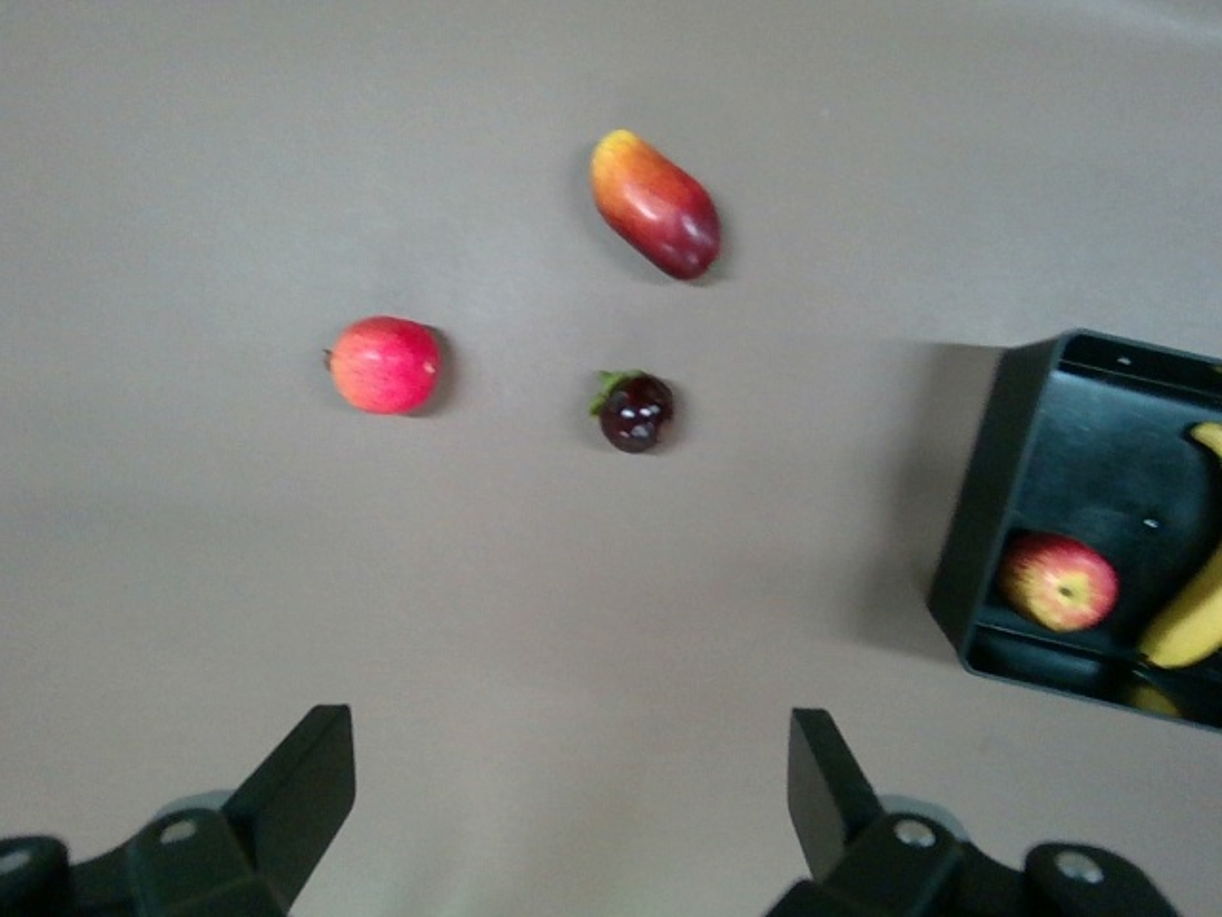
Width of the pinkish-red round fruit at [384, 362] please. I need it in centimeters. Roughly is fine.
8 cm.
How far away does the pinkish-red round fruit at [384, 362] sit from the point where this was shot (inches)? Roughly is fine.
21 in.
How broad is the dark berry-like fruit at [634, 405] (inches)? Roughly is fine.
2 in.
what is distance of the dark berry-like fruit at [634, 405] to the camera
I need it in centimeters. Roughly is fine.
55 cm.
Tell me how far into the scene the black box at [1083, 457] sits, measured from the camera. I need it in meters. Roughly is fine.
0.58 m.
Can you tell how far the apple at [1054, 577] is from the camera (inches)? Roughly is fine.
21 in.
